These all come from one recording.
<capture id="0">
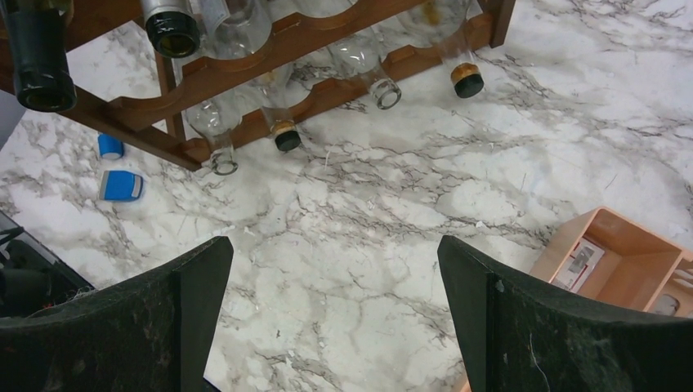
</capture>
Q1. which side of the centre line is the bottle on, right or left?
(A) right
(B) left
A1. (B)

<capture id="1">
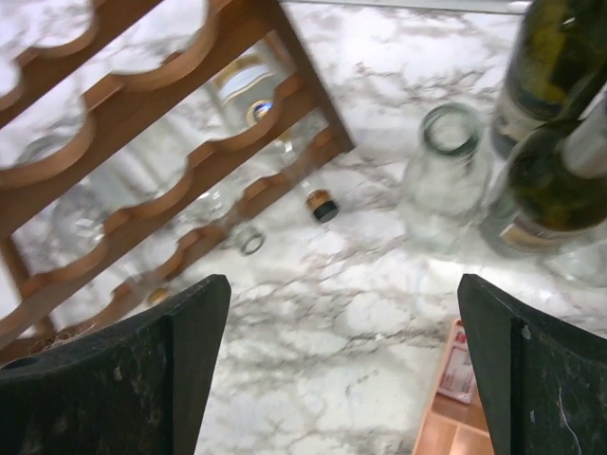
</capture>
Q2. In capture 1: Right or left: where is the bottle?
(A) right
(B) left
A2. (A)

